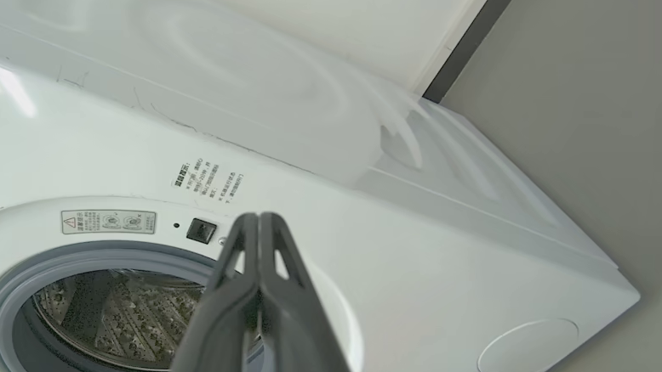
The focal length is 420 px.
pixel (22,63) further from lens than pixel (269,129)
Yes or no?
no
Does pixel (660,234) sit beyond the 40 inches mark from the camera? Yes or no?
no
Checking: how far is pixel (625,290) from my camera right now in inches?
19.1 inches
